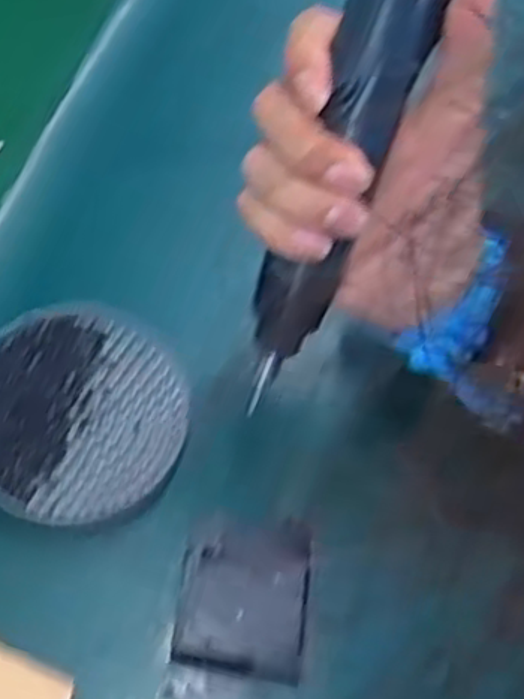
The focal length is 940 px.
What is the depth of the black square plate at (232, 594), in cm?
44.0
